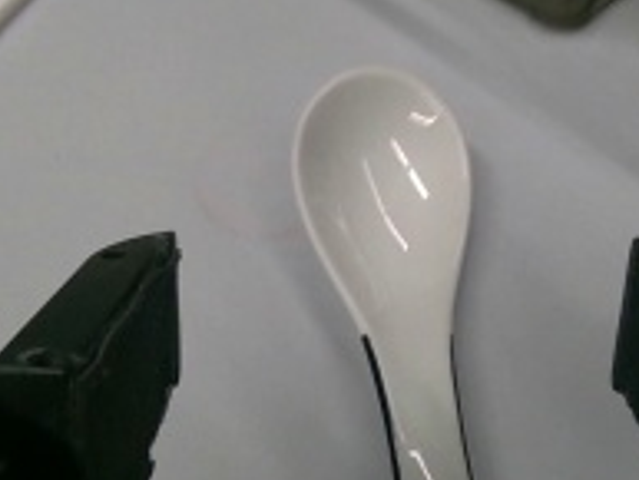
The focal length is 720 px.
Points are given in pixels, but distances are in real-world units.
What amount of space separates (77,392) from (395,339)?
103 millimetres

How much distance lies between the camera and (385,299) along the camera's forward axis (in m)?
0.166

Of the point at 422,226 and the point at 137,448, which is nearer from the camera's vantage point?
the point at 137,448

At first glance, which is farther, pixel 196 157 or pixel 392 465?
pixel 196 157

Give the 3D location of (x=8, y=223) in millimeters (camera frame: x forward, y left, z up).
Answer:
(189, 81, 4)

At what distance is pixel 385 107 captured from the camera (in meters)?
0.177

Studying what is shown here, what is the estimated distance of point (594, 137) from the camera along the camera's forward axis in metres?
0.187

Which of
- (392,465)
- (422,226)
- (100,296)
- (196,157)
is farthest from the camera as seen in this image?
(196,157)

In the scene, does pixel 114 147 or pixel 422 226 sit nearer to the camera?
pixel 422 226

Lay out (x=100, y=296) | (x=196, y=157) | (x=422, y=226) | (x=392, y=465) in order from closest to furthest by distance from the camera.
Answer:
(x=100, y=296)
(x=392, y=465)
(x=422, y=226)
(x=196, y=157)

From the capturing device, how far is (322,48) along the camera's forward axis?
215mm

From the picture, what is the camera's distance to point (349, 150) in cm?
17.5

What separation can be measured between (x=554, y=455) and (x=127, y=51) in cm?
16.6

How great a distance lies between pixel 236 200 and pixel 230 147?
0.018m

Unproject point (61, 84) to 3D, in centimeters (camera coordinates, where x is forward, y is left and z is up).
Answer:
(21.6, 7.8, 4.7)

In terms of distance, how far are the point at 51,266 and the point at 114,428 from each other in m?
0.117

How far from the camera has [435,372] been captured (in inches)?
6.09

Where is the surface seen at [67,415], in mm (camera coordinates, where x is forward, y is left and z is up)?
(65, 23, -16)

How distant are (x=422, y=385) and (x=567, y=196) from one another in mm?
63

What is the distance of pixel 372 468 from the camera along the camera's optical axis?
0.146m

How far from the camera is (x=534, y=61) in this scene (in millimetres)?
204

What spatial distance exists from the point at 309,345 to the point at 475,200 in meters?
0.056

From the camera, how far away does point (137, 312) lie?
0.079m
